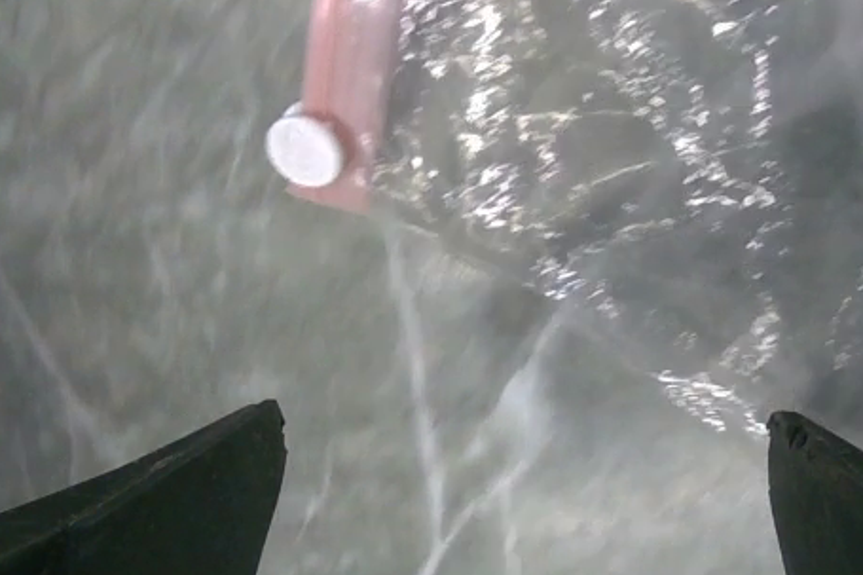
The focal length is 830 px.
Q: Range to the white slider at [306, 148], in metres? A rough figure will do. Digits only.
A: 0.18
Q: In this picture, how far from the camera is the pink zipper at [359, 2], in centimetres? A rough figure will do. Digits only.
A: 17
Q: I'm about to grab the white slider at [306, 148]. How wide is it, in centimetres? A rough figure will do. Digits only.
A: 2
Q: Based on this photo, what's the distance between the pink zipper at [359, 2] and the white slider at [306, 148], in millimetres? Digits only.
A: 33
